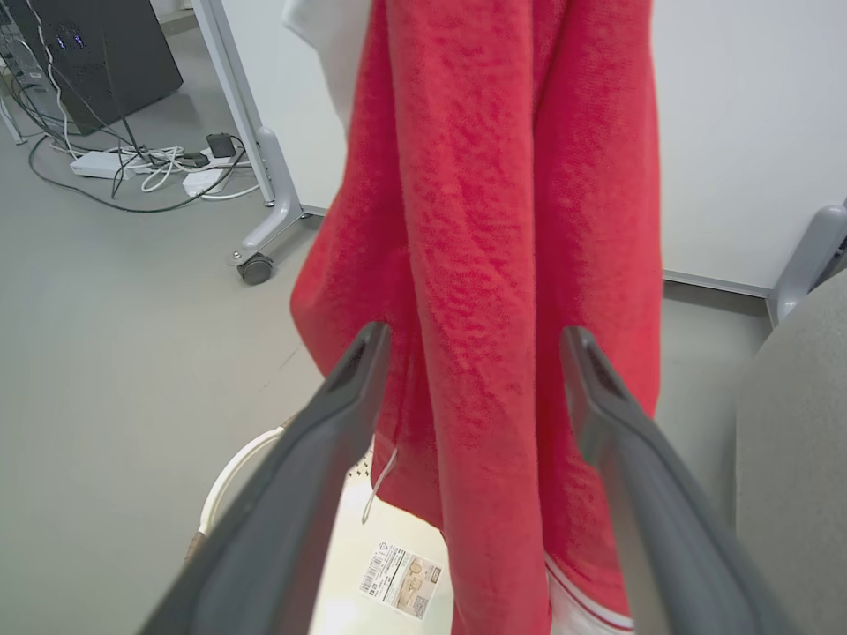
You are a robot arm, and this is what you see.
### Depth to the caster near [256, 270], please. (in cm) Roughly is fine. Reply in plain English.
It's 85cm away.

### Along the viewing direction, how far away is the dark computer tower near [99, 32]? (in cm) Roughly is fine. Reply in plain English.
Around 142cm.

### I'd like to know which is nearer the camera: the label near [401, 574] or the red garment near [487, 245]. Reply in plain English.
The red garment sits closer.

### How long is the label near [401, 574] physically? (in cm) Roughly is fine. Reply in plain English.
Around 8cm long.

